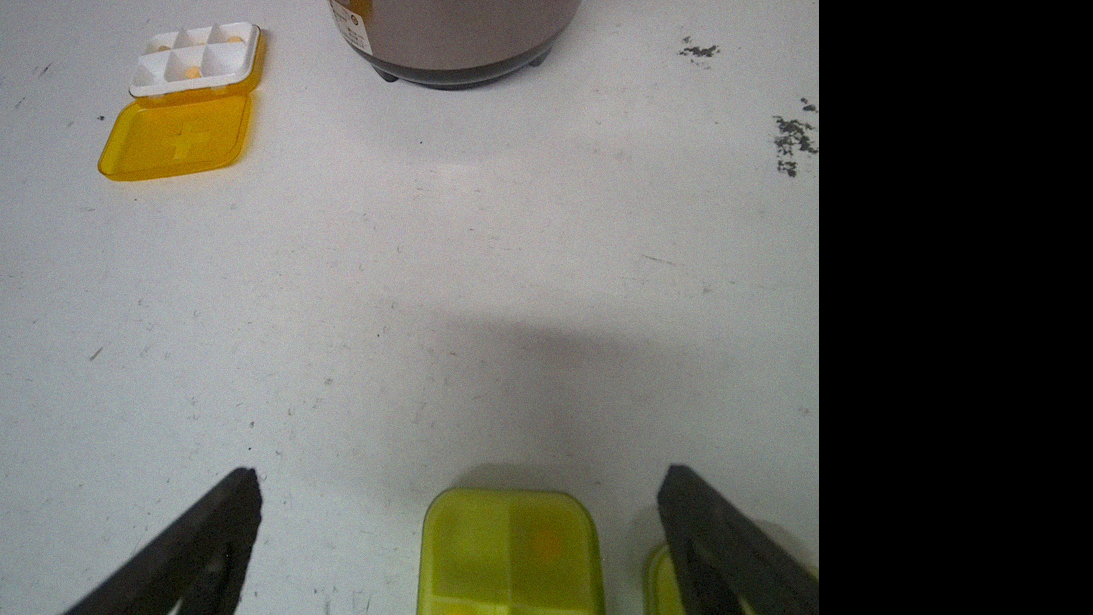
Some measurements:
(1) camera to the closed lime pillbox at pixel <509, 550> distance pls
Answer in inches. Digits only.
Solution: 6.4
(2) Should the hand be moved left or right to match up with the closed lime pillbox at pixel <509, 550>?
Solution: right
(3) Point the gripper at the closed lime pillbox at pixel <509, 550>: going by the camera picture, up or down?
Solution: down
